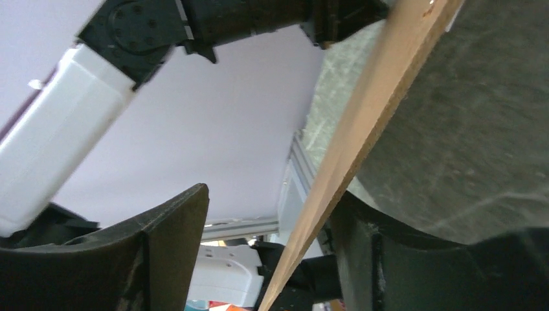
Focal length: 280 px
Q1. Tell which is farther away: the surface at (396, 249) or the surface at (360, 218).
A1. surface at (360, 218)

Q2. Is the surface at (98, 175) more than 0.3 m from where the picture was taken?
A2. yes

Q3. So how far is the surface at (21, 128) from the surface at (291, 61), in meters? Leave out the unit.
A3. 0.381

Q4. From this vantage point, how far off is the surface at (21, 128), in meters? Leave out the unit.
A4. 0.229

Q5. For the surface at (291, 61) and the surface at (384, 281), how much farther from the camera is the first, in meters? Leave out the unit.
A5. 0.424

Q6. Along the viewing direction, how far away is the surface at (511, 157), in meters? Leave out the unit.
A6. 0.201

